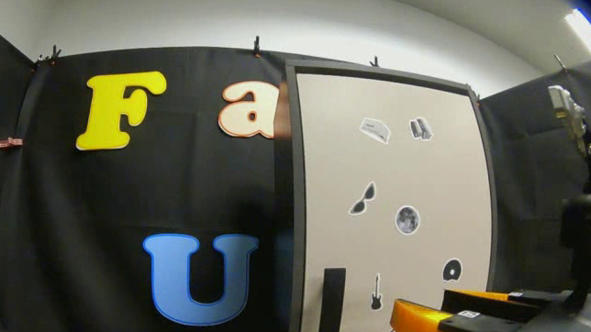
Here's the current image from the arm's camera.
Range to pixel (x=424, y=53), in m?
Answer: 1.313 m.
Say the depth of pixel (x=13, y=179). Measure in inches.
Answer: 23.2 in.
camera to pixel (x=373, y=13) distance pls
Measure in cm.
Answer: 138.6 cm.
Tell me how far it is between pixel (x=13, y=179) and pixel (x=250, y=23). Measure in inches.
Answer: 45.5 in.
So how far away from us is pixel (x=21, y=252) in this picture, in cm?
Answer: 55.0 cm.
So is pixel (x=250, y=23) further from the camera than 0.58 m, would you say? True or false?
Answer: True.
